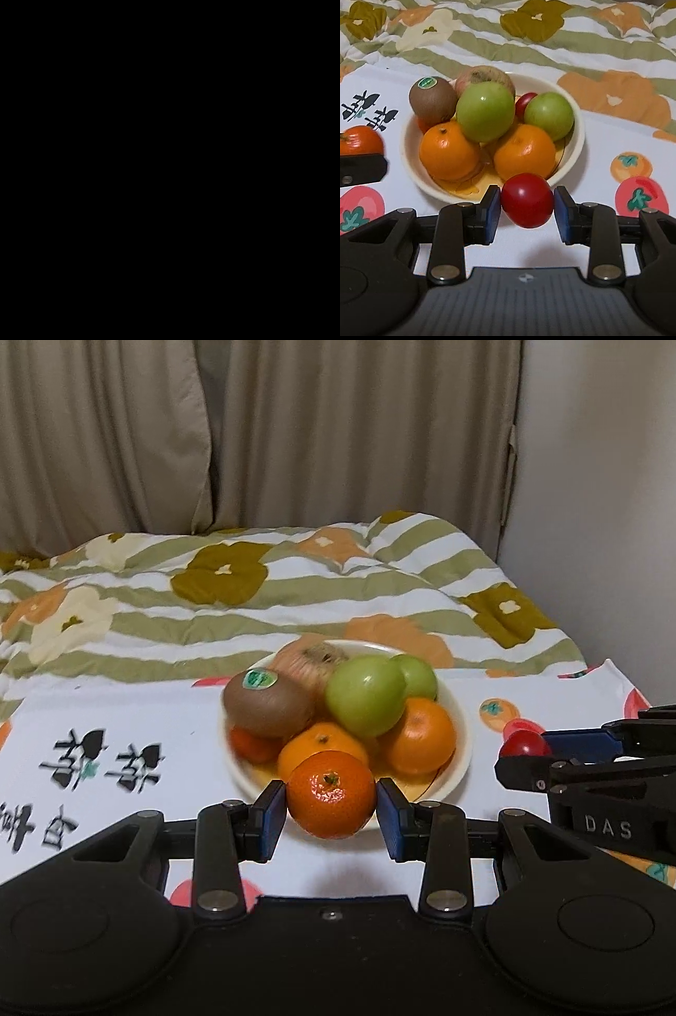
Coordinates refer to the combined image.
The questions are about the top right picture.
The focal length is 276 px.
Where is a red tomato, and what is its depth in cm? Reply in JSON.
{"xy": [527, 200], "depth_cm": 13.4}
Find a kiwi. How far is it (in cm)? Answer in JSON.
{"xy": [432, 99], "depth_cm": 26.5}
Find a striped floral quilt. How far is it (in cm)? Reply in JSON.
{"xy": [558, 22], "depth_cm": 85.0}
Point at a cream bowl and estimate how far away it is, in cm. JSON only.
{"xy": [576, 136], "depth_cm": 27.8}
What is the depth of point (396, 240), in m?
0.069
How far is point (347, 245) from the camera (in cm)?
6.0
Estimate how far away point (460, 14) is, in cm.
100.3
